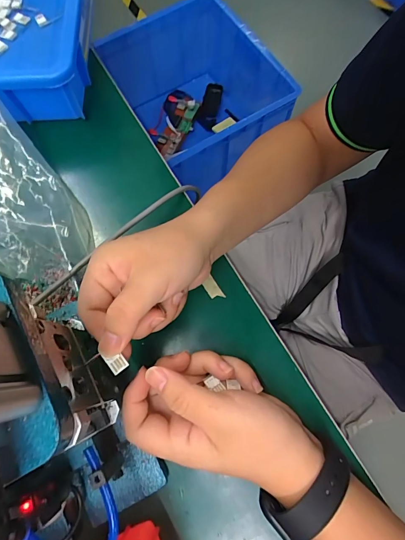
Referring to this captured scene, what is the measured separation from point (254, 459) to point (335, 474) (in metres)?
0.060

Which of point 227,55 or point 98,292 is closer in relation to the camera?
point 98,292

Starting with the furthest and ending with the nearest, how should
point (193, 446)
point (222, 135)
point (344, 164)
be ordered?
1. point (222, 135)
2. point (344, 164)
3. point (193, 446)

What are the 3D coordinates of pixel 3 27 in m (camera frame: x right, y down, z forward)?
(-0.251, -0.306, 0.418)

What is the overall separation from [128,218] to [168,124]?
70.3 centimetres

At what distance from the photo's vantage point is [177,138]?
3.132 ft

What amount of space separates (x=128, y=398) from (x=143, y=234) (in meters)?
0.121

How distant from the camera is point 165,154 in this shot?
94.4 centimetres

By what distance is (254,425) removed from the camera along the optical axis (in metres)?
0.217

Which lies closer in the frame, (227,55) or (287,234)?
(287,234)

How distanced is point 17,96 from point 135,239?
220 mm

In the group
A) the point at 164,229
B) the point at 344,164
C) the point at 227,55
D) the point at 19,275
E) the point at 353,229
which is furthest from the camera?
the point at 227,55

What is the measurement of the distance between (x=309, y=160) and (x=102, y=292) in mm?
271

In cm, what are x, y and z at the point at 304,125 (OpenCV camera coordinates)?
(11.5, -16.2, 37.1)

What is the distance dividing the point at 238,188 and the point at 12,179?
0.211m

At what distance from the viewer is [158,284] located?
0.234m

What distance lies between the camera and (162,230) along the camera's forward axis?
0.839 feet

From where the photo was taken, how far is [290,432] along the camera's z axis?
0.741ft

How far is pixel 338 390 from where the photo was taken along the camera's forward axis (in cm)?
48.4

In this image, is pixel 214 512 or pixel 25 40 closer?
pixel 214 512

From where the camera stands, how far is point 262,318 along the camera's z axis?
0.317 meters

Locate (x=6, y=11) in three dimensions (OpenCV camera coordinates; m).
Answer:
(-0.248, -0.327, 0.421)

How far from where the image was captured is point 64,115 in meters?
0.370
